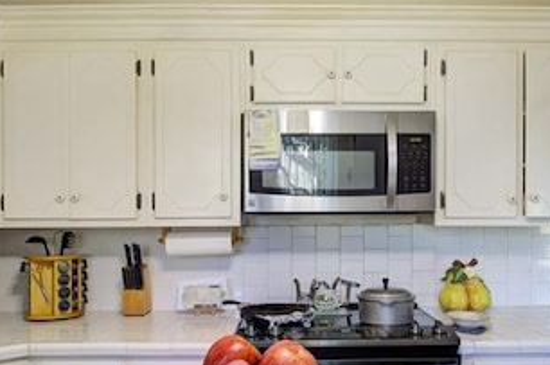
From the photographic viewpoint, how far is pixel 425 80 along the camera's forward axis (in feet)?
7.46

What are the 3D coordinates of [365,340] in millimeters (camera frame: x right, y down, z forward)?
(349, 604, 1863)

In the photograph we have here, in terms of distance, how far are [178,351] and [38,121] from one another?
1.20 metres

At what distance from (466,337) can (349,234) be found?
796 millimetres

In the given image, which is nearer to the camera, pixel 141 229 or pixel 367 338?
pixel 367 338

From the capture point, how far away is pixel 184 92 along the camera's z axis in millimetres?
2323

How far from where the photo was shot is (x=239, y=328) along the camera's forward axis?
2.09 meters

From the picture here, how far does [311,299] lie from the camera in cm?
237

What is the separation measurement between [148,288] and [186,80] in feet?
3.33

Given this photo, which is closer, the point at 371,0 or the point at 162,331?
the point at 162,331

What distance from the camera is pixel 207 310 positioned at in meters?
2.46

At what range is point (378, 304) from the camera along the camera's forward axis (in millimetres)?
2059

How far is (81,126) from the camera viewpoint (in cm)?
234

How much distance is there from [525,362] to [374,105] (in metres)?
1.24

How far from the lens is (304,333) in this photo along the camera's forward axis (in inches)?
76.0

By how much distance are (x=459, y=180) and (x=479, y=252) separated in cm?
51

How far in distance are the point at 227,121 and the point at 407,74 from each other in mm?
828

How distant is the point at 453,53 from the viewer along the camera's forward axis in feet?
7.46

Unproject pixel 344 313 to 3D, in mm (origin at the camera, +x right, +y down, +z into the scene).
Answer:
(317, 594, 2220)

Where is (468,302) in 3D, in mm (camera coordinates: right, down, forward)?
(867, 541, 2170)
